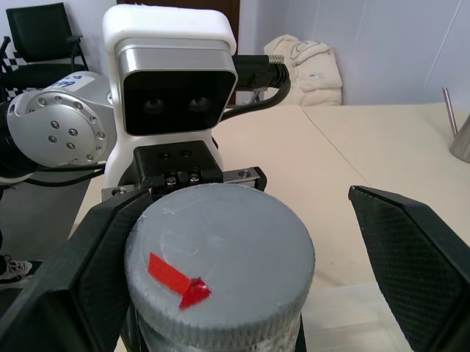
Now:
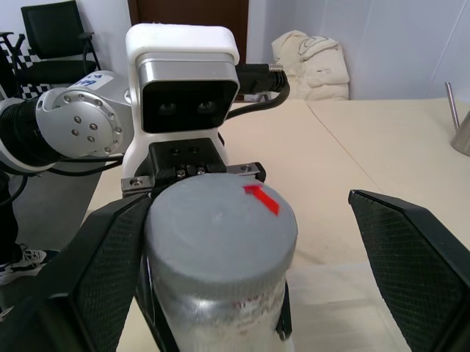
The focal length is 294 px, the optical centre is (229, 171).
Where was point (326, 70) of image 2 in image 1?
[319, 75]
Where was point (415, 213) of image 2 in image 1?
on the gripper
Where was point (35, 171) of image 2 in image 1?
[9, 183]
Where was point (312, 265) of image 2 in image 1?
[317, 283]
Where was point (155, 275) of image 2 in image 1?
moved
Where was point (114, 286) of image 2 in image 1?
on the gripper
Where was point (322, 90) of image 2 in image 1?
[316, 95]
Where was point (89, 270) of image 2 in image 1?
on the gripper
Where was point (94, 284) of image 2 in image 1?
on the gripper
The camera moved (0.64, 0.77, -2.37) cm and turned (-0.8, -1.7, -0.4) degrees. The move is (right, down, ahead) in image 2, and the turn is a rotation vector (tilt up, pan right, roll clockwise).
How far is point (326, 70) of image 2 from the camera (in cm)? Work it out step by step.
In image 1: (319, 75)
Lens distortion: small
With the camera's turn undone = (319, 75) rotated by (0.8, 1.7, 0.4) degrees = (330, 70)
Disparity in x = 330 - 326 = 4 px, too small to triangulate
Estimated depth ≈ 111.4 cm
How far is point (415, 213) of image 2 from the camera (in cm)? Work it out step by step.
In image 1: it moves with the camera, so can't triangulate
Estimated depth ≈ 7.3 cm
